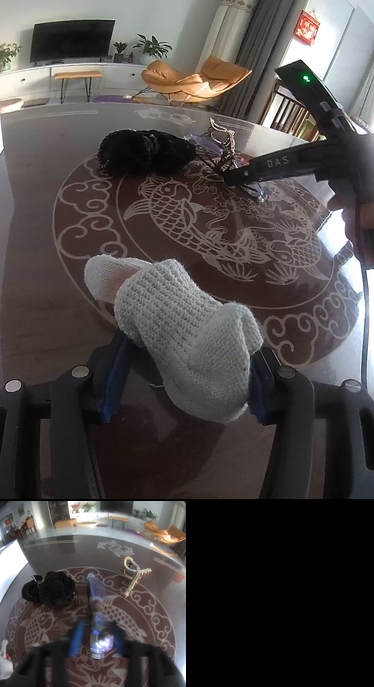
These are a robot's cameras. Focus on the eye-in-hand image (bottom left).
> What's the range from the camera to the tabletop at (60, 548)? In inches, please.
Around 10.2 in.
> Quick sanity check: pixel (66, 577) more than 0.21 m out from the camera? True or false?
False
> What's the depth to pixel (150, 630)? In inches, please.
It's 4.6 in away.
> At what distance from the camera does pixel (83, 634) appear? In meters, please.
0.123 m or so.
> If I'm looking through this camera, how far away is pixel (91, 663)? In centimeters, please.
I'd estimate 9.9 cm.
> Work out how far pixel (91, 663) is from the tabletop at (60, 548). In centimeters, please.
approx 32.3 cm
